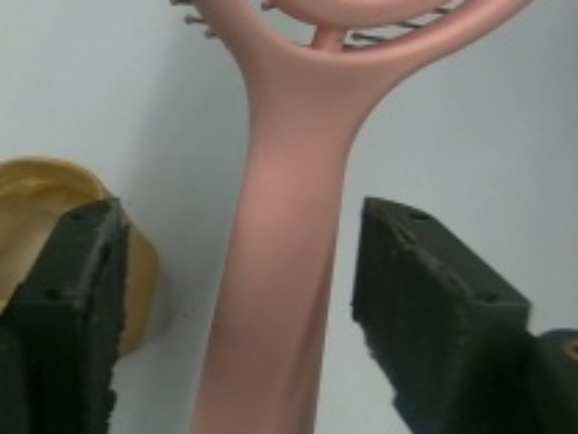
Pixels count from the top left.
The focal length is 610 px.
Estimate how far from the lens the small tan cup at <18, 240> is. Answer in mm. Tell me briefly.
It's 273 millimeters away.
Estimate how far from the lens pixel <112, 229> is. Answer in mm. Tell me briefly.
It's 95 millimeters away.
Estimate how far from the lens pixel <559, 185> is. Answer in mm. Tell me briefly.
It's 290 millimeters away.
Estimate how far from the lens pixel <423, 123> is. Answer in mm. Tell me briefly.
It's 314 millimeters away.
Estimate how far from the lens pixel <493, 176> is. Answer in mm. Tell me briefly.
It's 296 millimeters away.
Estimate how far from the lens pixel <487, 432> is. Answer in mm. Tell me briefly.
It's 80 millimeters away.
